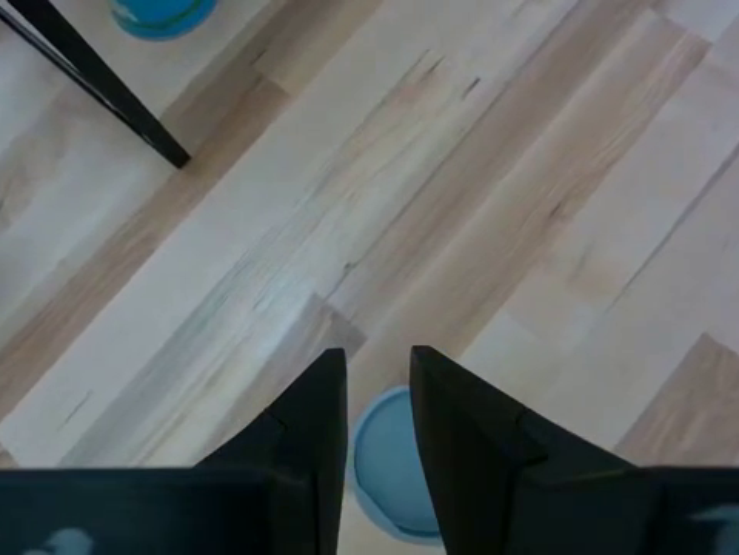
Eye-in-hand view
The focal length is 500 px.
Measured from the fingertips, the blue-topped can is 10 inches away.
